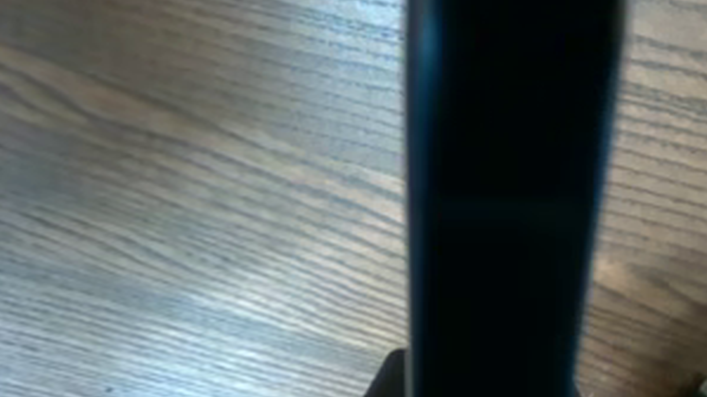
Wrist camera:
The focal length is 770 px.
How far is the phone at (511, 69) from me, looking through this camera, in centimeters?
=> 4.2 centimeters.
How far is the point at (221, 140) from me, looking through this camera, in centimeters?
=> 29.1 centimeters.
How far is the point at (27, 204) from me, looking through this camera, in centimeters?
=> 29.0 centimeters.
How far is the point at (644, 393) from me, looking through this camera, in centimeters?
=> 36.0 centimeters.
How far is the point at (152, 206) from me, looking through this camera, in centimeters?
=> 29.6 centimeters.
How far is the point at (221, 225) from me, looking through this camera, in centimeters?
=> 30.3 centimeters.
